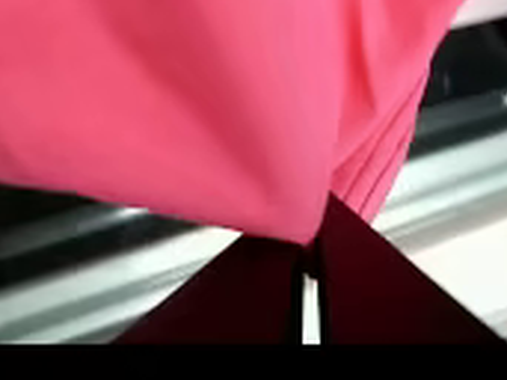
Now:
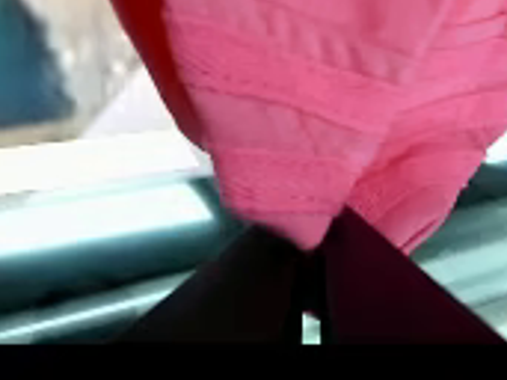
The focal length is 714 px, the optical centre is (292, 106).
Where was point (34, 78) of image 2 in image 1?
out of view
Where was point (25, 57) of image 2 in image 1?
out of view
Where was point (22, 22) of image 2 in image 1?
out of view
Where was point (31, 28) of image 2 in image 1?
out of view
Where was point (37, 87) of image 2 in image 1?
out of view
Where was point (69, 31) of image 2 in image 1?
out of view
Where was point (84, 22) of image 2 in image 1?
out of view
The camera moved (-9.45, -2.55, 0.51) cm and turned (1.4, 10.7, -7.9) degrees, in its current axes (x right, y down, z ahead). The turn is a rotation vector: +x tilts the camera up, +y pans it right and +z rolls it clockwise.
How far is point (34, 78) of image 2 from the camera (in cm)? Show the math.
Same point in image 1: out of view, so can't triangulate
Depth by eye ≈ 18.0 cm
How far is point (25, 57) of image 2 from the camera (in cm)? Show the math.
Same point in image 1: out of view, so can't triangulate
Depth by eye ≈ 17.6 cm
